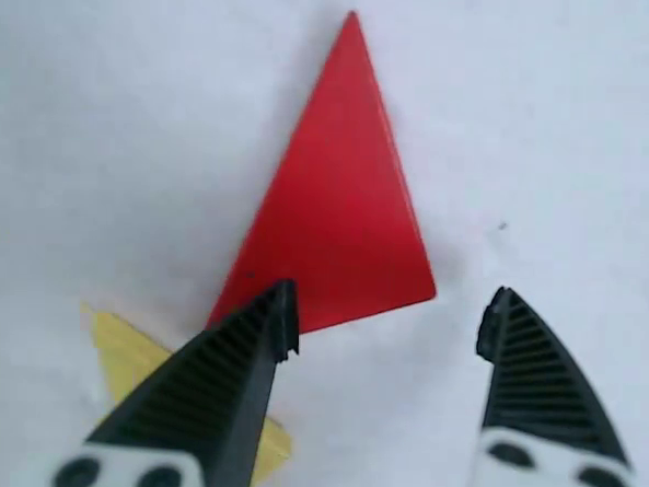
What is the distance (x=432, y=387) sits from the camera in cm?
14.9

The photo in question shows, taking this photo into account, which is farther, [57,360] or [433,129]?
[57,360]

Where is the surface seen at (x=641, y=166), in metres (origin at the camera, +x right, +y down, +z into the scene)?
(0.077, -0.019, 0.121)

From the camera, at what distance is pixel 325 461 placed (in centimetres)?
16.3

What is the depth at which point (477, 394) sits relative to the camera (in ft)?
0.494

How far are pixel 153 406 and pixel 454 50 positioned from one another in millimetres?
96

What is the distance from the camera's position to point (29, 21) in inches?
4.27

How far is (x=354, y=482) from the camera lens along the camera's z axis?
16.6 cm

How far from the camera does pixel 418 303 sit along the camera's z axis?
5.36 inches

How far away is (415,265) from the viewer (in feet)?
0.430

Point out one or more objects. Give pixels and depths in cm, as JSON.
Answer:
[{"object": "red triangle", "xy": [340, 199], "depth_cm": 12.4}, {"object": "yellow triangle", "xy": [128, 359], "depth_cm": 14.5}]

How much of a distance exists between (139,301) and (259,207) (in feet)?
0.146

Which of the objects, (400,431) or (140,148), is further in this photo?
(400,431)

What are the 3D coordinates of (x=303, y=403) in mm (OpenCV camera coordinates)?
(-6, 49, 152)

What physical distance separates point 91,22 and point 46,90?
0.020 metres

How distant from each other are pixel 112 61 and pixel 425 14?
0.071 meters

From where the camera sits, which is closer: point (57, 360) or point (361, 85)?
point (361, 85)

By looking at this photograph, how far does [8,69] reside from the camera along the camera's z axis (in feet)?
0.372
